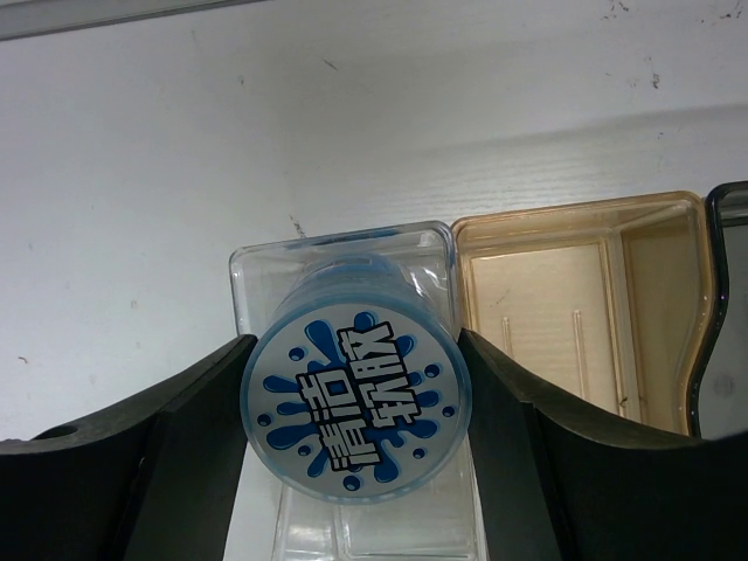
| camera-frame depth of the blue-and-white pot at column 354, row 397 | 4.6 inches |
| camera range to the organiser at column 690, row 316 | 6.0 inches |
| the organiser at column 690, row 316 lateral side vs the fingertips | Right |
